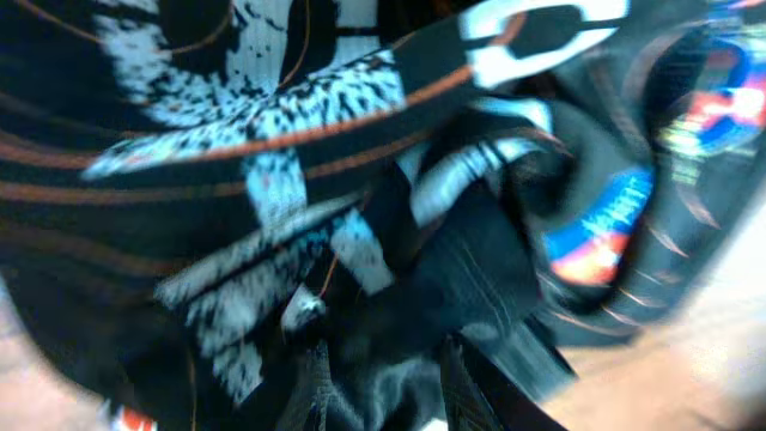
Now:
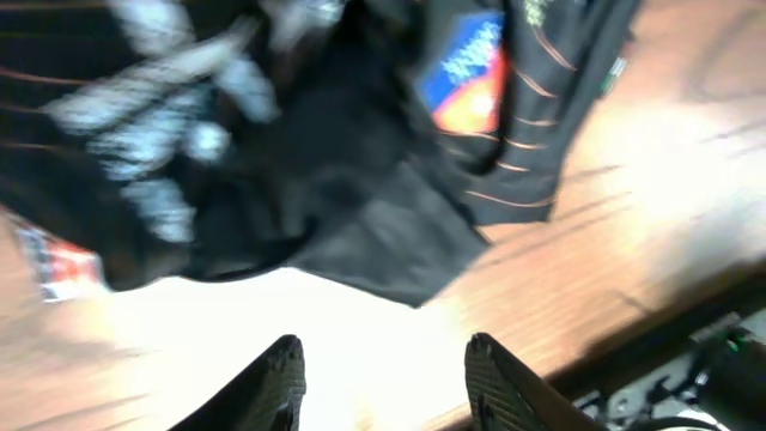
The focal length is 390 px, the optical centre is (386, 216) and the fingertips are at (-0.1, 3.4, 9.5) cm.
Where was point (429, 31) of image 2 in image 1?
[576, 188]
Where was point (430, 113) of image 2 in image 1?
[551, 261]
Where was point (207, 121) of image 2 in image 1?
[309, 285]
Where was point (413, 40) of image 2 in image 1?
[557, 195]
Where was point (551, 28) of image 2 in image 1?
[701, 186]
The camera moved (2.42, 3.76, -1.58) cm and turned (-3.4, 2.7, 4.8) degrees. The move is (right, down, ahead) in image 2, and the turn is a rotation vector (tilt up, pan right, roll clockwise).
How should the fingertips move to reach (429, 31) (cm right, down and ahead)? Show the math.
In image 1: (576, 188)
Lens distortion: small
Without the rotation = (576, 188) rotated by (3.4, -2.7, -4.8) degrees = (551, 151)
Disparity in x = 551 − 429 = 122 px
Pixels from centre = 551 − 386 = 165 px
Depth = (focal length × move right − pixels from centre × move ahead) / disparity = (390 × 2.42 − 165 × (-1.58)) / 122 = (943.8 − (-260.7)) / 122 = 1204.5 / 122 = 9.9 cm
Right of the camera = (x − centre x) × depth / focal length = (429 − 386) × 9.9 / 390 = 1.1 cm
Down from the camera = (y − centre y) × depth / focal length = (31 − 216) × 9.9 / 390 = -4.7 cm
From the fingertips = (right, down, depth) − fingertips = (1.1, -4.7, 9.9) − (-0.1, 3.4, 9.5) = (1.2, -8.1, 0.4) cm
Between the fingers? no
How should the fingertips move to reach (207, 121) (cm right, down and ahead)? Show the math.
In image 1: (309, 285)
Lens distortion: small
Without the rotation = (309, 285) rotated by (3.4, -2.7, -4.8) degrees = (296, 269)
Disparity in y = 269 − 121 = 148 px
Pixels from centre = 269 − 216 = 53 px
Depth = (focal length × move down − pixels from centre × move ahead) / disparity = (390 × 3.76 − 53 × (-1.58)) / 148 = (1466.4 − (-83.74)) / 148 = 1550.14 / 148 = 10.5 cm
Right of the camera = (x − centre x) × depth / focal length = (207 − 386) × 10.5 / 390 = -4.8 cm
Down from the camera = (y − centre y) × depth / focal length = (121 − 216) × 10.5 / 390 = -2.6 cm
From the fingertips = (right, down, depth) − fingertips = (-4.8, -2.6, 10.5) − (-0.1, 3.4, 9.5) = (-4.7, -6.0, 1.0) cm
Between the fingers? no
